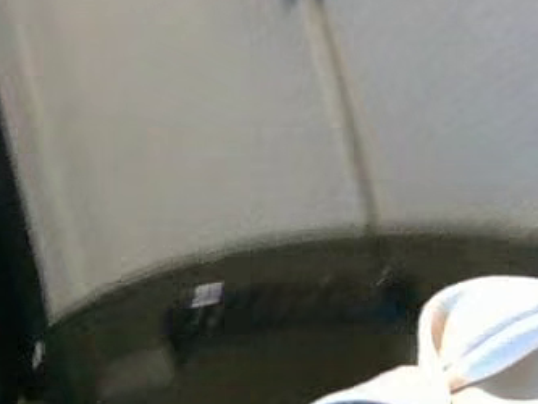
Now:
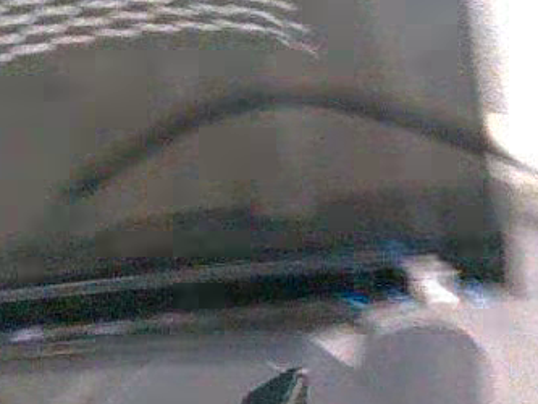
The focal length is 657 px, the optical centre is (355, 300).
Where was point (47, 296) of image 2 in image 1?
out of view
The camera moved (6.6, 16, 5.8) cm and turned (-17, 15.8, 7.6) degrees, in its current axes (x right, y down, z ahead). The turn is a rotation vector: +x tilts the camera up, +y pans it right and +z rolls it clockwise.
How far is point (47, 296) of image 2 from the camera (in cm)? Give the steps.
Match in image 1: out of view, so can't triangulate
Estimated depth ≈ 36.5 cm
